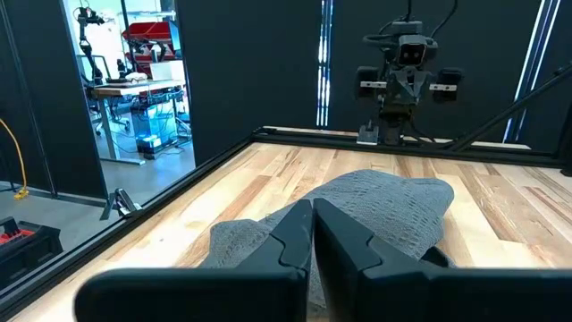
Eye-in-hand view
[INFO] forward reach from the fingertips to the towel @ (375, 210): 18.7 centimeters
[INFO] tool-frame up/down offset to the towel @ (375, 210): 10.2 centimeters down
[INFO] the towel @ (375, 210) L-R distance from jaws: 8.6 centimeters to the right
